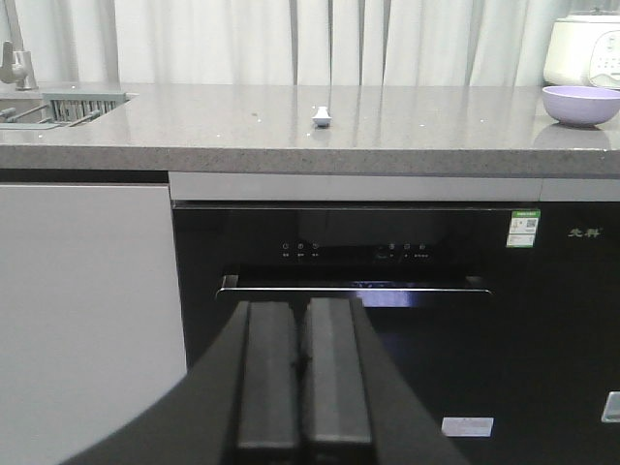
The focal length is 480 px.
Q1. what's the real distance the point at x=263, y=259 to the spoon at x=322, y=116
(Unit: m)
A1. Close to 0.272 meters.

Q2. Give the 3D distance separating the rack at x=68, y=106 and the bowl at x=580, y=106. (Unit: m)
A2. 1.102 meters or so.

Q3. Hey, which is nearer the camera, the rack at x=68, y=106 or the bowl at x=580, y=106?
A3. The bowl sits closer.

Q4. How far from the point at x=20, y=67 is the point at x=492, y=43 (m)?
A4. 1.178 meters

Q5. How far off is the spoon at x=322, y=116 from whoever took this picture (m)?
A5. About 0.852 meters.

